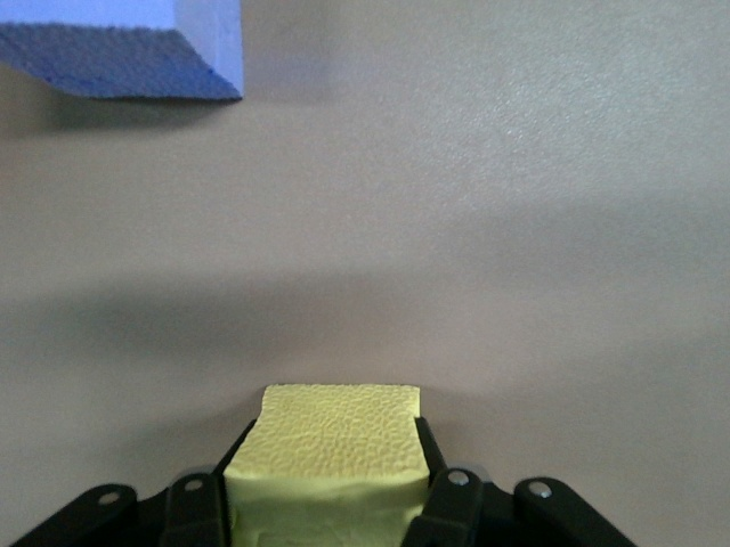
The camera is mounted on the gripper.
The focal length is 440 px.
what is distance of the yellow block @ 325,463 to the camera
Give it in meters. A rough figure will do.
It's roughly 0.12 m from the lens.

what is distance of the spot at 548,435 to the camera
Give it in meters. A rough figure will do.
It's roughly 0.17 m from the lens.

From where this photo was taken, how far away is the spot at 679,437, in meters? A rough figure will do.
I'd estimate 0.17 m.

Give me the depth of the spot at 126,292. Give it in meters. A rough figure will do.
Estimated at 0.17 m.

